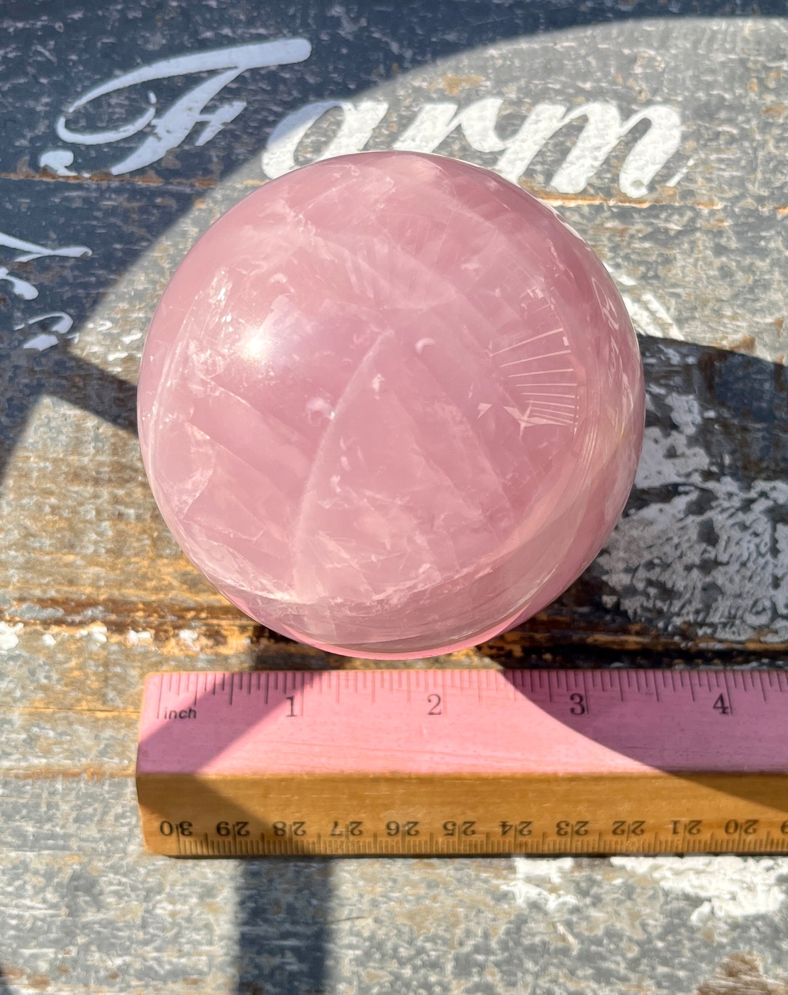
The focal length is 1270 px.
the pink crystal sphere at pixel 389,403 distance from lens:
20.5 centimetres
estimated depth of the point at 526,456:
21.0 centimetres
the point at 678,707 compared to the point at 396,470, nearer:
the point at 396,470
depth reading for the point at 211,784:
26.3 centimetres
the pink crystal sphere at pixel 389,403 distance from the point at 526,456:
2.5 centimetres
